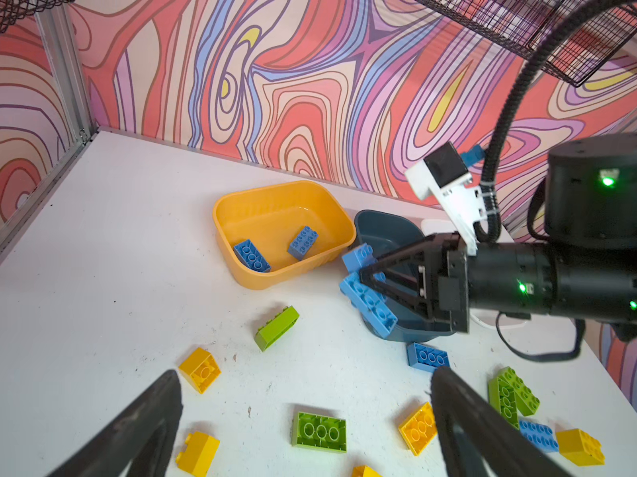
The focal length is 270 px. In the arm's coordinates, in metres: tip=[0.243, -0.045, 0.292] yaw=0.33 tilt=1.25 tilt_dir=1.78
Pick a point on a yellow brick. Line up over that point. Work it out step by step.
Yellow brick: pixel (193, 461)
Spot straight below the gripper: (214, 471)
Error right in the picture ≈ -0.025 m
Error up in the picture ≈ 0.004 m
Picture right, in the arm's axes = (cos(yaw), sin(yaw)) = (cos(0.33), sin(0.33)) = (0.946, 0.324)
Picture up, in the arm's axes = (-sin(yaw), cos(yaw)) = (-0.324, 0.946)
Move = error right * picture right + error up * picture up = -0.025 * (0.946, 0.324) + 0.004 * (-0.324, 0.946) = (-0.025, -0.004) m
Target = tip + move = (0.243, -0.045) + (-0.025, -0.004) = (0.218, -0.049) m
Length of the move = sqrt((-0.025)^2 + (-0.004)^2) = 0.025 m
Already lined up (within 0.02 m)? 0.025 >= 0.02, so no
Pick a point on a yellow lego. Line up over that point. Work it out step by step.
Yellow lego: pixel (201, 370)
Spot straight below the gripper: (214, 471)
Error right in the picture ≈ -0.036 m
Error up in the picture ≈ 0.085 m
Picture right, in the arm's axes = (cos(yaw), sin(yaw)) = (cos(0.33), sin(0.33)) = (0.946, 0.324)
Picture up, in the arm's axes = (-sin(yaw), cos(yaw)) = (-0.324, 0.946)
Move = error right * picture right + error up * picture up = -0.036 * (0.946, 0.324) + 0.085 * (-0.324, 0.946) = (-0.062, 0.069) m
Target = tip + move = (0.243, -0.045) + (-0.062, 0.069) = (0.181, 0.024) m
Length of the move = sqrt((-0.062)^2 + 0.069^2) = 0.093 m
Already lined up (within 0.02 m)? 0.093 >= 0.02, so no
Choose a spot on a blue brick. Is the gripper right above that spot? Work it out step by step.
Blue brick: pixel (304, 241)
Spot straight below the gripper: (214, 471)
Error right in the picture ≈ 0.097 m
Error up in the picture ≈ 0.311 m
Picture right, in the arm's axes = (cos(yaw), sin(yaw)) = (cos(0.33), sin(0.33)) = (0.946, 0.324)
Picture up, in the arm's axes = (-sin(yaw), cos(yaw)) = (-0.324, 0.946)
Move = error right * picture right + error up * picture up = 0.097 * (0.946, 0.324) + 0.311 * (-0.324, 0.946) = (-0.009, 0.326) m
Target = tip + move = (0.243, -0.045) + (-0.009, 0.326) = (0.234, 0.281) m
Length of the move = sqrt((-0.009)^2 + 0.326^2) = 0.326 m
Lined up (within 0.02 m)? 0.326 >= 0.02, so no
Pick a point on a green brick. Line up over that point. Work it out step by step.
Green brick: pixel (317, 431)
Spot straight below the gripper: (214, 471)
Error right in the picture ≈ 0.114 m
Error up in the picture ≈ 0.035 m
Picture right, in the arm's axes = (cos(yaw), sin(yaw)) = (cos(0.33), sin(0.33)) = (0.946, 0.324)
Picture up, in the arm's axes = (-sin(yaw), cos(yaw)) = (-0.324, 0.946)
Move = error right * picture right + error up * picture up = 0.114 * (0.946, 0.324) + 0.035 * (-0.324, 0.946) = (0.097, 0.070) m
Target = tip + move = (0.243, -0.045) + (0.097, 0.070) = (0.340, 0.025) m
Length of the move = sqrt(0.097^2 + 0.070^2) = 0.120 m
Already lined up (within 0.02 m)? 0.120 >= 0.02, so no
